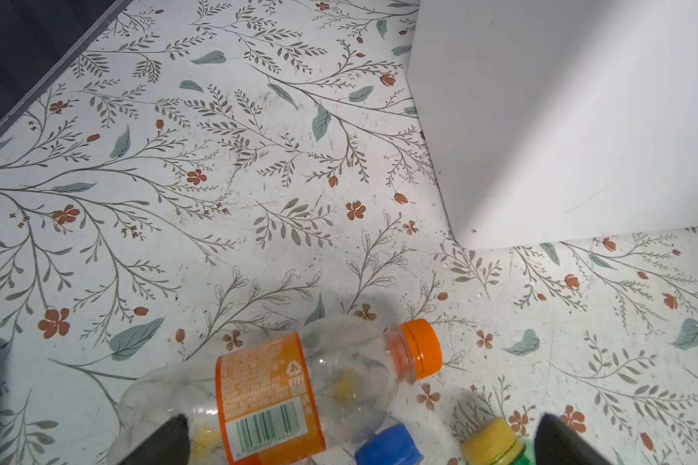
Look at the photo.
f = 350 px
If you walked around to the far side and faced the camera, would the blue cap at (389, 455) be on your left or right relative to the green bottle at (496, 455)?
right
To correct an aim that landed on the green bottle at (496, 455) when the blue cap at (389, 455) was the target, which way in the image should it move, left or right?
left
